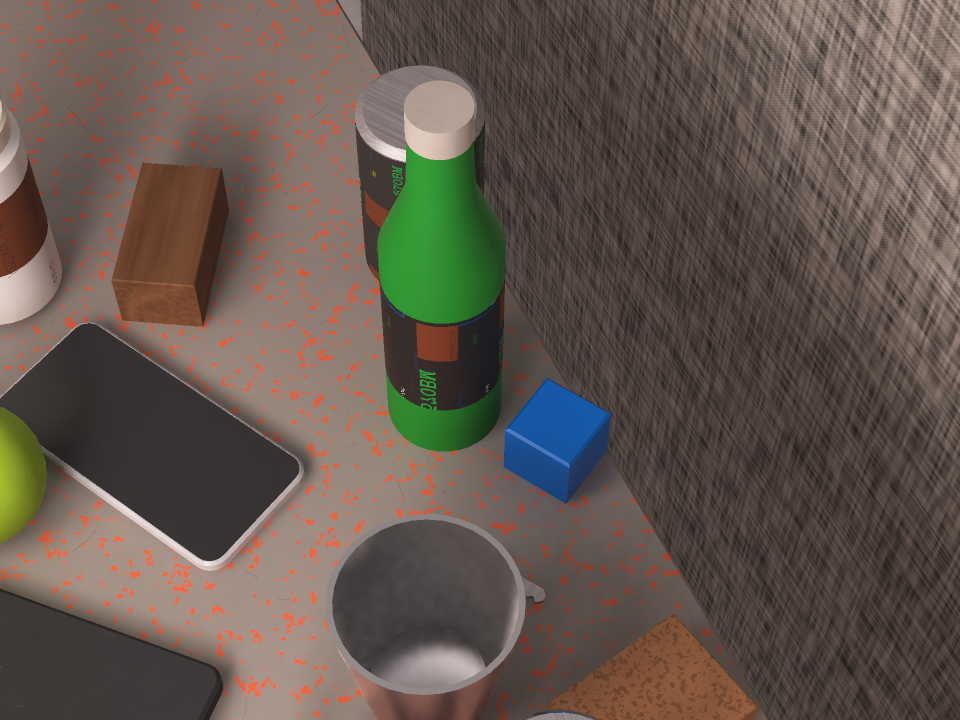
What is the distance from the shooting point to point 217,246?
984mm

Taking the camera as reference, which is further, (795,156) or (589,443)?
(795,156)

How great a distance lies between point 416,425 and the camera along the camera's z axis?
90.5 cm

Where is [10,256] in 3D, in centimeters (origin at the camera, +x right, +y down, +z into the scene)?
(-24.4, -5.4, 91.7)

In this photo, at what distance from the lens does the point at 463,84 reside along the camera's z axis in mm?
901

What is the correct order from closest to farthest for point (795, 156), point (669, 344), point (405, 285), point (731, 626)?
point (405, 285), point (795, 156), point (669, 344), point (731, 626)

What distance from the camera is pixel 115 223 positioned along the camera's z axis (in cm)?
100.4

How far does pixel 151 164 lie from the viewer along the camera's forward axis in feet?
3.213

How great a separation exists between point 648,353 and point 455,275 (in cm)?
80.4

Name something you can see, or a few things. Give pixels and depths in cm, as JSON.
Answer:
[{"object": "bottle", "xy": [442, 281], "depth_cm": 80.2}, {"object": "cube", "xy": [556, 440], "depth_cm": 87.9}]

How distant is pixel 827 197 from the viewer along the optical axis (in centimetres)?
116.1

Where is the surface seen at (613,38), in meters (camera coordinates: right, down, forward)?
(0.106, -0.255, 1.400)

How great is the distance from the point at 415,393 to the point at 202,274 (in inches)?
5.90

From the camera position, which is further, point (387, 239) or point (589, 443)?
point (589, 443)

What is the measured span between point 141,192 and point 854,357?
511 millimetres

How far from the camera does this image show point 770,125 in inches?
47.24

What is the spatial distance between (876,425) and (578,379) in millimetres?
620

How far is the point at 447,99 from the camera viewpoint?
29.45 inches
